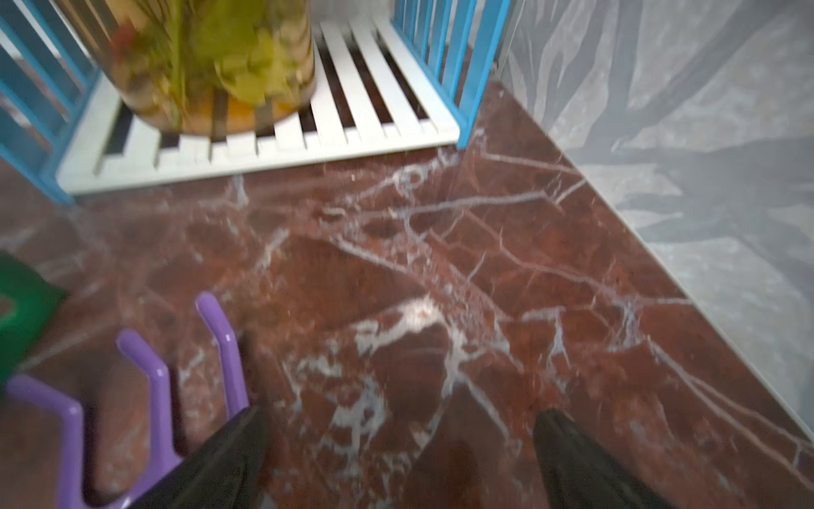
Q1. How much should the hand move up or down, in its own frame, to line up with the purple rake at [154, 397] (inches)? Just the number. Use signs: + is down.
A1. 0.9

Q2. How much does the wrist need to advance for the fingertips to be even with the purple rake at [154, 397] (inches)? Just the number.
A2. 1.0

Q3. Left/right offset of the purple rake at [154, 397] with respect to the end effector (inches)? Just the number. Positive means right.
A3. -4.3

